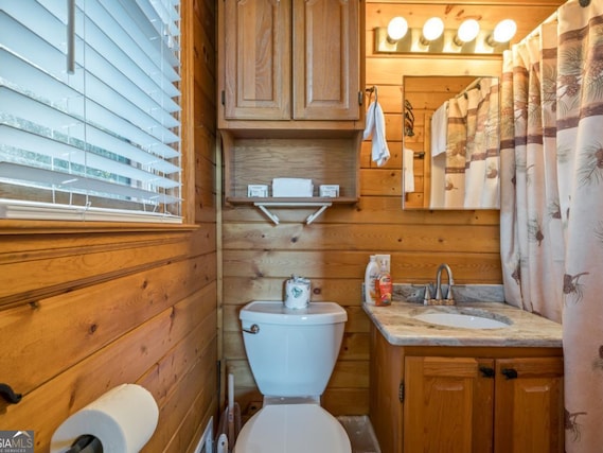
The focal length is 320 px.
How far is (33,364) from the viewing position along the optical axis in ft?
1.64

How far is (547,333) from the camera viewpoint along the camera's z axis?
1142 millimetres

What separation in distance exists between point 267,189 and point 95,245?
941mm

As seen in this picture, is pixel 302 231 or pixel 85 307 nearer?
pixel 85 307

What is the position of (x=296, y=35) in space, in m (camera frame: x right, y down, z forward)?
(-0.02, -0.79, 1.34)

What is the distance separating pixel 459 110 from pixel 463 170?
0.98 feet

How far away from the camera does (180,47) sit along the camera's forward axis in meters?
1.09

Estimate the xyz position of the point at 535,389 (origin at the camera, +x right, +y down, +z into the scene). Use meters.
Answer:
(0.81, 0.57, 1.11)

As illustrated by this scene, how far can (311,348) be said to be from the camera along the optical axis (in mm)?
1397

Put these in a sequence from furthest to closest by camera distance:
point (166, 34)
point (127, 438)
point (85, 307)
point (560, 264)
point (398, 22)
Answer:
point (398, 22) → point (560, 264) → point (166, 34) → point (85, 307) → point (127, 438)

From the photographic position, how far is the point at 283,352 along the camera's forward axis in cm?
140

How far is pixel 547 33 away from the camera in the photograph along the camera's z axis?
1.31 m

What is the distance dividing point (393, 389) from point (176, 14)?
1504 mm

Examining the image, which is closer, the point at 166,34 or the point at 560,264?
the point at 166,34

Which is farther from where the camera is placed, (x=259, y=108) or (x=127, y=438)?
(x=259, y=108)

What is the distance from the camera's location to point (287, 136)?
5.07 ft

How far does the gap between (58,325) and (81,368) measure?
0.11 m

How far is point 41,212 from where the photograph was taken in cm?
50

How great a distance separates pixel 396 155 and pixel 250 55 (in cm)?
83

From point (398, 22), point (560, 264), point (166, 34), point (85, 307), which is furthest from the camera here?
point (398, 22)

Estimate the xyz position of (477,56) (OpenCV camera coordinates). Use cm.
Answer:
(89, -86, 162)

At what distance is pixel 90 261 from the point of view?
64 centimetres

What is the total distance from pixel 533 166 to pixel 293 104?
1.08 m
